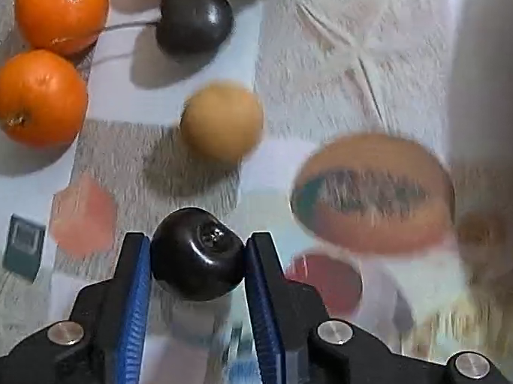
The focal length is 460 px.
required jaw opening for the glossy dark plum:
27 mm
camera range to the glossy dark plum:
115 mm
